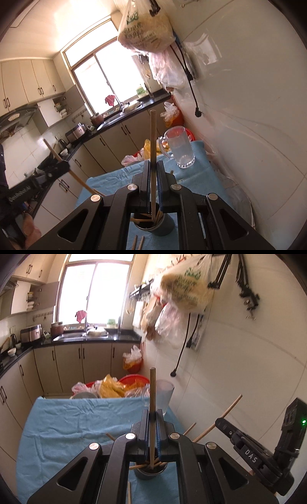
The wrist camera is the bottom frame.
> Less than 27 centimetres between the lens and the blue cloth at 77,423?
Nope
